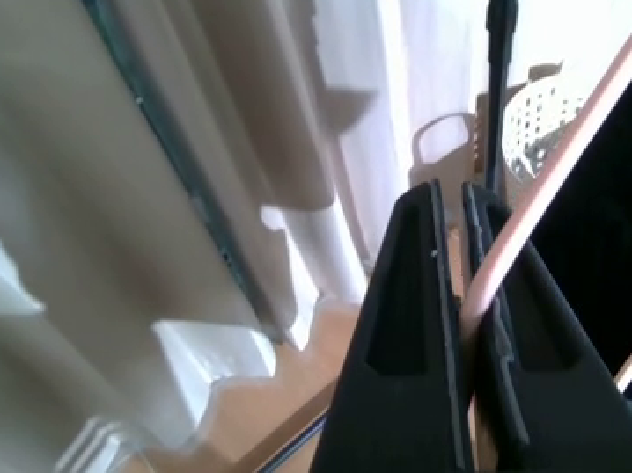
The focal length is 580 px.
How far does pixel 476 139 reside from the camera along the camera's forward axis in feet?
3.95

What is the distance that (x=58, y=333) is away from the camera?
33.45 inches

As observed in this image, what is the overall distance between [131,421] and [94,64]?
685mm

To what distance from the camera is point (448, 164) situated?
1.28 meters

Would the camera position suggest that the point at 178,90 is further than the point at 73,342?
No

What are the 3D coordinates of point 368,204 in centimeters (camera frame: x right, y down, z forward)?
(11.2, -6.6, 119.7)

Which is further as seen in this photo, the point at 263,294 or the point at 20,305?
the point at 263,294

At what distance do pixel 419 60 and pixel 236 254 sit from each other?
1.573 feet

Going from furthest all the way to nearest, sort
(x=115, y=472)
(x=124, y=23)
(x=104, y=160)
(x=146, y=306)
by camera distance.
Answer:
1. (x=115, y=472)
2. (x=146, y=306)
3. (x=104, y=160)
4. (x=124, y=23)

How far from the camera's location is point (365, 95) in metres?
0.96

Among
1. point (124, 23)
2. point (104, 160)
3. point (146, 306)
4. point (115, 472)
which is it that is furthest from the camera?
point (115, 472)

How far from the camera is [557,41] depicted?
4.181 ft

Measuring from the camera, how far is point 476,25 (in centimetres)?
99.9

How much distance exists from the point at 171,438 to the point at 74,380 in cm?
28.2

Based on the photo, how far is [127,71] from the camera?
0.68 m

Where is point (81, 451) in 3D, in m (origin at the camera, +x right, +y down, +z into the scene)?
(-0.412, 0.385, 1.113)

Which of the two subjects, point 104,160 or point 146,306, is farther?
point 146,306

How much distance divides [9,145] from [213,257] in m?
0.33

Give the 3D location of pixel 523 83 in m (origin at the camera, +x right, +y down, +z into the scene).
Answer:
(0.463, -0.343, 1.228)

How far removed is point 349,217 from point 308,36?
17.69 inches

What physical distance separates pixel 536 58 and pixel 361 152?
523 mm

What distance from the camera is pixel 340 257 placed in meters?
1.19

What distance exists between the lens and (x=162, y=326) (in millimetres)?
1040
